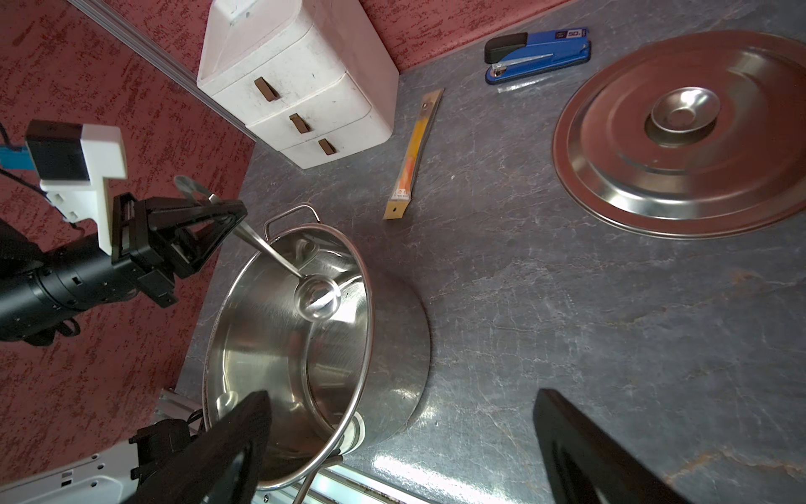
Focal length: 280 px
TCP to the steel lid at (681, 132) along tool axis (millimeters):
275
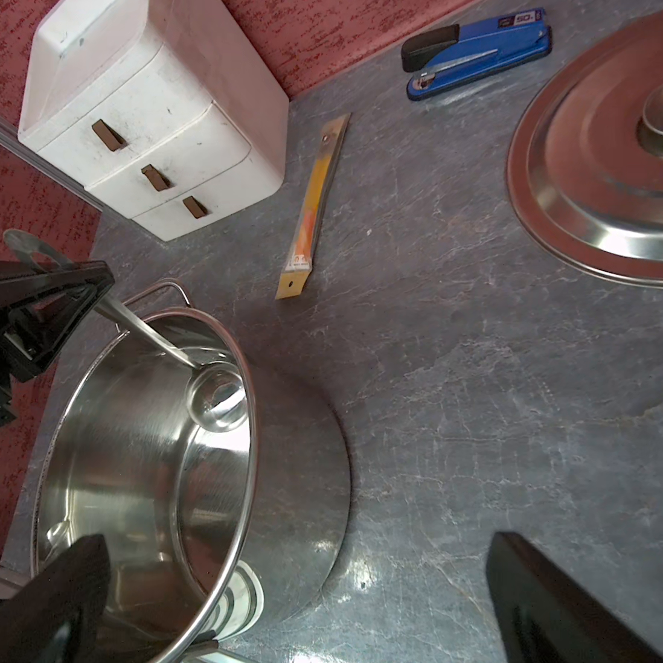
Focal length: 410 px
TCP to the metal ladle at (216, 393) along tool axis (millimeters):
351
